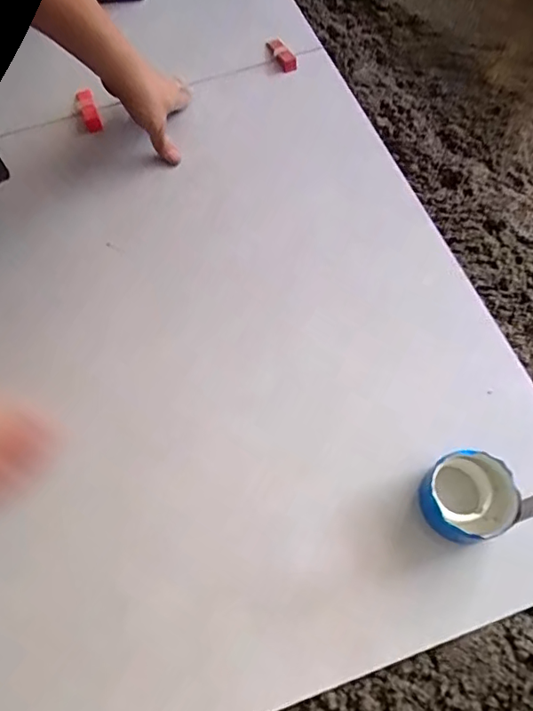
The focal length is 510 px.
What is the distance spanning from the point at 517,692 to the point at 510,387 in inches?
10.35

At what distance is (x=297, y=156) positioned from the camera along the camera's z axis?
0.700m

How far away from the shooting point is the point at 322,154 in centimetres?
69.2

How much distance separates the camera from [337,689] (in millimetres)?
420

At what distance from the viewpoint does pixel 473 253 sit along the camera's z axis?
23.61 inches

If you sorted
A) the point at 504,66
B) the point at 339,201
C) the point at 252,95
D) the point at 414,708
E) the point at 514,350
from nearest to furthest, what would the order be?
the point at 414,708 < the point at 514,350 < the point at 339,201 < the point at 252,95 < the point at 504,66

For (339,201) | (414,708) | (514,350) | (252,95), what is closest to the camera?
(414,708)

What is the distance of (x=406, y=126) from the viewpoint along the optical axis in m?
0.680

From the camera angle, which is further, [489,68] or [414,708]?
[489,68]

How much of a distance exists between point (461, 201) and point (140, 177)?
0.417 m

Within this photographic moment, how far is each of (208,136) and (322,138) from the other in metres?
0.158

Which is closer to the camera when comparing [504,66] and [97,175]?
[97,175]

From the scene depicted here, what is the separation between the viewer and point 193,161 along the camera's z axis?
69.4 cm

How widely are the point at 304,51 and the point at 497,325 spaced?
0.488 metres

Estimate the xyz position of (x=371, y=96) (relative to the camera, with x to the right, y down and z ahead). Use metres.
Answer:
(0.144, -0.355, 0.699)

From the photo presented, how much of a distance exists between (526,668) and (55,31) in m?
0.724

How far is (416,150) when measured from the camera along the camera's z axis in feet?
2.155

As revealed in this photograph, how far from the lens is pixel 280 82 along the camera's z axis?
720mm

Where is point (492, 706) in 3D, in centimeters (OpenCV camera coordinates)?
(18.1, 28.1, 40.8)

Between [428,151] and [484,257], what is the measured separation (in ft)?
0.562

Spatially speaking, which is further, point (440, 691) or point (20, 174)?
point (20, 174)

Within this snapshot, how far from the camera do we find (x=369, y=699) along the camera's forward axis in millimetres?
416

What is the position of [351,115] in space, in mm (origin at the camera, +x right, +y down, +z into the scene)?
(115, -325, 691)
